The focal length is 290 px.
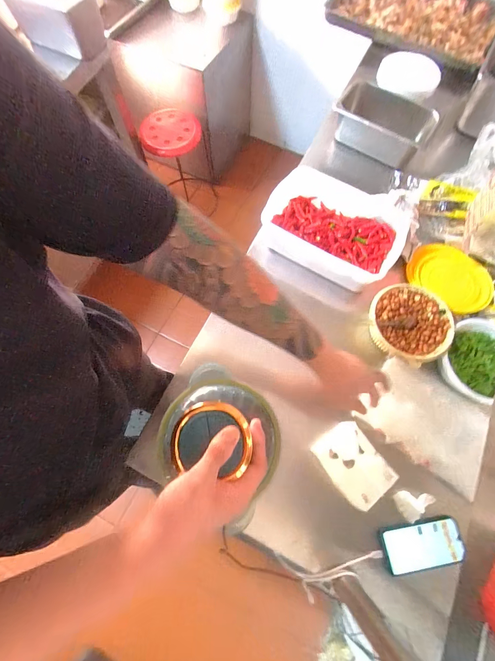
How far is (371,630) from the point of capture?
0.363m

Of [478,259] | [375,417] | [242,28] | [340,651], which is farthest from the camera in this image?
[242,28]

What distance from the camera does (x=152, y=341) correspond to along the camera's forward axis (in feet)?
4.888

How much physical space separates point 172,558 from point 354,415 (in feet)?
3.936

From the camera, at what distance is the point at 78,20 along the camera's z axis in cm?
103.6

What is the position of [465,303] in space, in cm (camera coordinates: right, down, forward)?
(49.1, -6.1, 65.1)

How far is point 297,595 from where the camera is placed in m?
1.123

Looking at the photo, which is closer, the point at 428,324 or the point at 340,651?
the point at 428,324

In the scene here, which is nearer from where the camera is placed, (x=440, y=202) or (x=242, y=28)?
(x=440, y=202)

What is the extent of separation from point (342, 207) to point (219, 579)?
1480mm

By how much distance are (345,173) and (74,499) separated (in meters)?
0.961

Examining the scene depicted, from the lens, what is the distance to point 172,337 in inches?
58.69

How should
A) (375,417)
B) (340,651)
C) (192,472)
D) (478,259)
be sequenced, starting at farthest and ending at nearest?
1. (340,651)
2. (478,259)
3. (375,417)
4. (192,472)

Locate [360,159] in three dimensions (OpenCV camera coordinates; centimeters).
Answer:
(30.7, -46.4, 78.7)

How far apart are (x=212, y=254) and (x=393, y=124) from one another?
776 millimetres

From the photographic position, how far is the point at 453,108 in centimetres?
84.8

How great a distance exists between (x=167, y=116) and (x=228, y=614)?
2.113m

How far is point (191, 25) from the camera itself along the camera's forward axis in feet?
3.638

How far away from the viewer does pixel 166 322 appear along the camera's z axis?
4.922 ft

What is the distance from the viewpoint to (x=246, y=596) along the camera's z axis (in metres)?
1.171

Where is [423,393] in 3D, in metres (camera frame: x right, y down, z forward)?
(0.349, 0.126, 0.576)

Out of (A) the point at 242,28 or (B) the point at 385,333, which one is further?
(A) the point at 242,28

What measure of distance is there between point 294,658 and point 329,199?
153.6 centimetres
